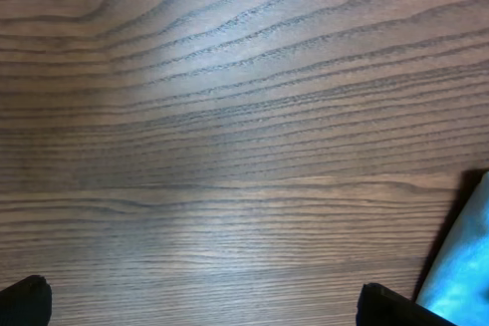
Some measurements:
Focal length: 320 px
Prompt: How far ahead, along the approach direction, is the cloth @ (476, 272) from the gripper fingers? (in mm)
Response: around 129 mm

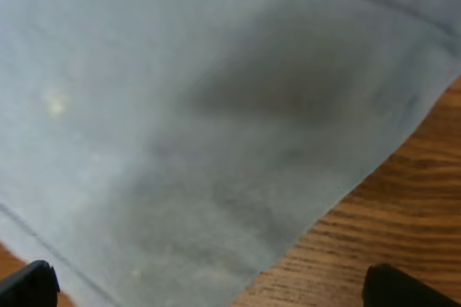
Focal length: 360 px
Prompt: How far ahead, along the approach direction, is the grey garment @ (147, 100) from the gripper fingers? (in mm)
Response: around 51 mm

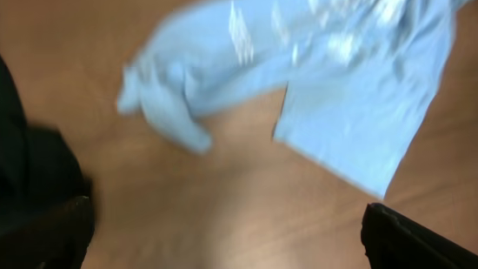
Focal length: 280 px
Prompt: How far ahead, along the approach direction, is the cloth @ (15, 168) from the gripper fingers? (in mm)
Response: around 247 mm

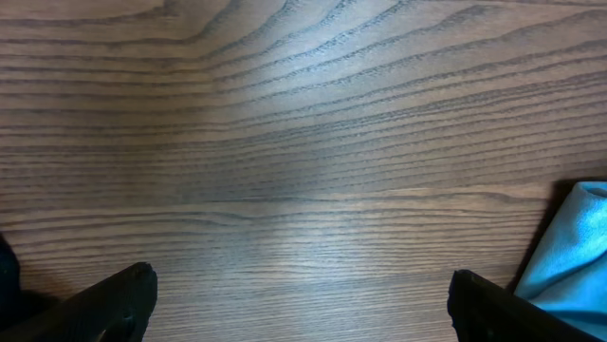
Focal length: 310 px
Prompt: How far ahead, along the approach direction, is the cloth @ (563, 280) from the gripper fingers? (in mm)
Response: around 116 mm

